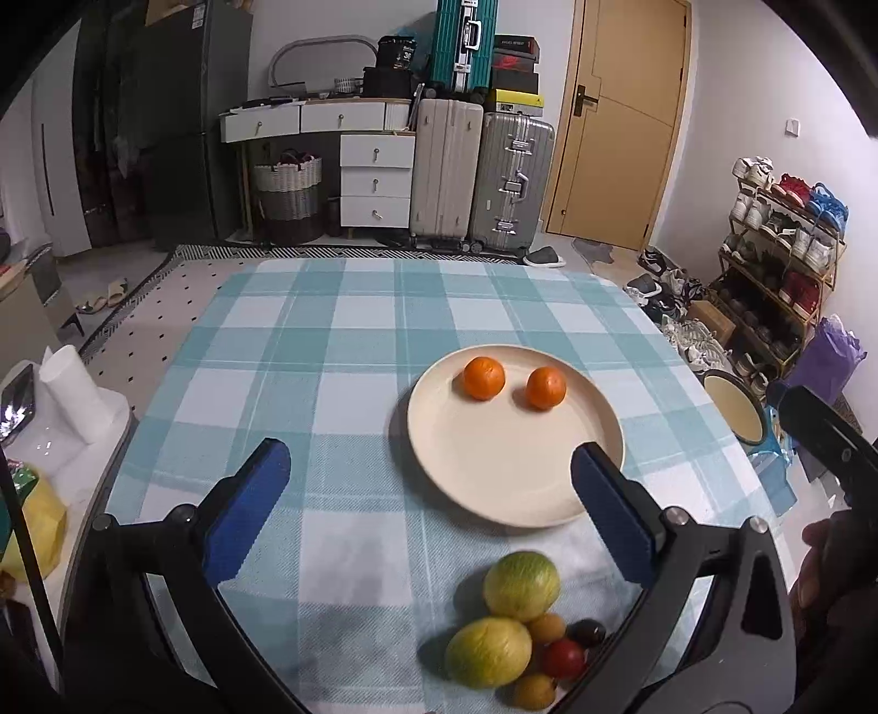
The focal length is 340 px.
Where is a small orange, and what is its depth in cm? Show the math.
Pixel: (483, 375)
Edges: (484, 356), (484, 400)
Apparent size = 400 - 356 = 44 px
True size ≈ 4.4 cm
Distance = focal length · true size / apparent size = 340 · 4.4 / 44 = 34.0 cm
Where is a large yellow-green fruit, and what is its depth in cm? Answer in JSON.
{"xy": [522, 584], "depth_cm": 16.3}
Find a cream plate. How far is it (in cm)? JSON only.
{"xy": [498, 457], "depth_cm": 29.2}
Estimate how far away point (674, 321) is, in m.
1.424
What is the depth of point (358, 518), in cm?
23.8
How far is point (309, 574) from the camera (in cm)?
19.5
